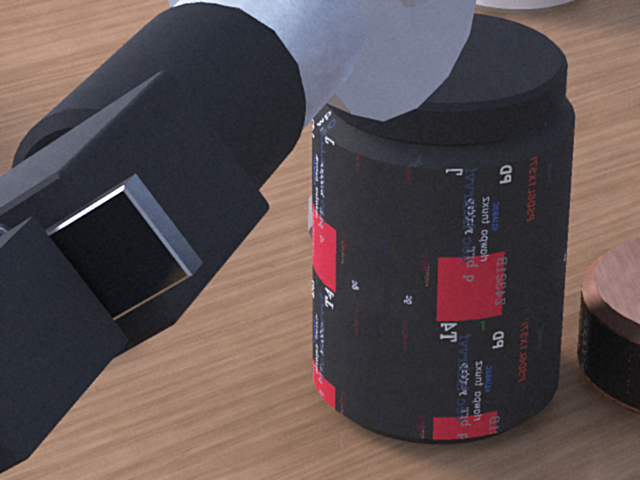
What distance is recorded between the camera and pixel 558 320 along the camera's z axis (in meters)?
0.72

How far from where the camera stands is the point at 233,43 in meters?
0.50

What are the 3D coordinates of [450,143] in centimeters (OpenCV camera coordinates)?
(4.0, -3.0, 66.2)

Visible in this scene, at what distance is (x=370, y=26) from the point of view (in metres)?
0.55

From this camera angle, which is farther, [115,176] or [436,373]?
[436,373]

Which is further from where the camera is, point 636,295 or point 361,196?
point 636,295

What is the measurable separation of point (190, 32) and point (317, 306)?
0.24m

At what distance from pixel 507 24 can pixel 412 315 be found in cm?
10.4

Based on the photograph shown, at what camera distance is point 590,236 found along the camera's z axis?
2.782 ft

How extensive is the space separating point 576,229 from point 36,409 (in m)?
0.50

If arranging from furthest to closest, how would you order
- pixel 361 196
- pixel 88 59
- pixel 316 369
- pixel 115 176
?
pixel 88 59
pixel 316 369
pixel 361 196
pixel 115 176

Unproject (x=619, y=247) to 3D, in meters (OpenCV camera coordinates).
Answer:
(0.107, 0.003, 0.766)

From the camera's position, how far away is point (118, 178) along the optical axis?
1.364ft

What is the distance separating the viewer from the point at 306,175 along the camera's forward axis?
2.938ft

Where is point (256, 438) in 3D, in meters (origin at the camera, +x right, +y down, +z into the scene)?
(-0.021, 0.067, 0.720)

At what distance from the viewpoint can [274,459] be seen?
2.327 ft

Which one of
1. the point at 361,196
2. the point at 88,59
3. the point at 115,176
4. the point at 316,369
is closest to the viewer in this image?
the point at 115,176

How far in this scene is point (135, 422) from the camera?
72.9 cm

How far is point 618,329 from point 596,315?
0.01 metres

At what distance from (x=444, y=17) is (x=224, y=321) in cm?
24.3

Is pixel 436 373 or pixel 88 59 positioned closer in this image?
pixel 436 373

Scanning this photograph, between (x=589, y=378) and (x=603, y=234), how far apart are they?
0.12 meters

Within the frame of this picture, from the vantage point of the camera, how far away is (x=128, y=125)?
16.75 inches
